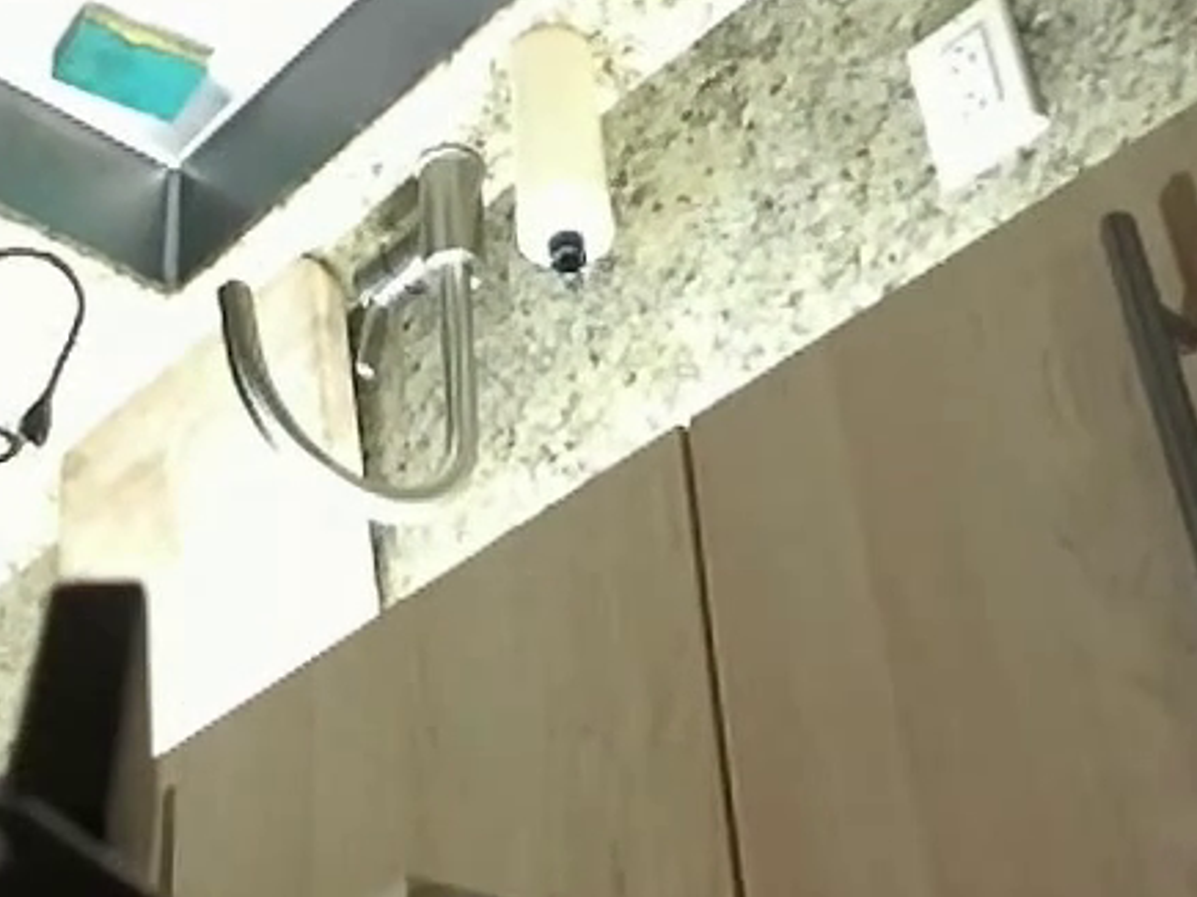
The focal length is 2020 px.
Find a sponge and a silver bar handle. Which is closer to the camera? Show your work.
Sponge: at (127, 61), depth ≈ 162.1 cm
Silver bar handle: at (1154, 331), depth ≈ 61.9 cm
Comparison: 61.9 < 162.1
Answer: silver bar handle
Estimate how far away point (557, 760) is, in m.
0.801
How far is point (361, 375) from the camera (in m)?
1.542
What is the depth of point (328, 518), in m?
1.472
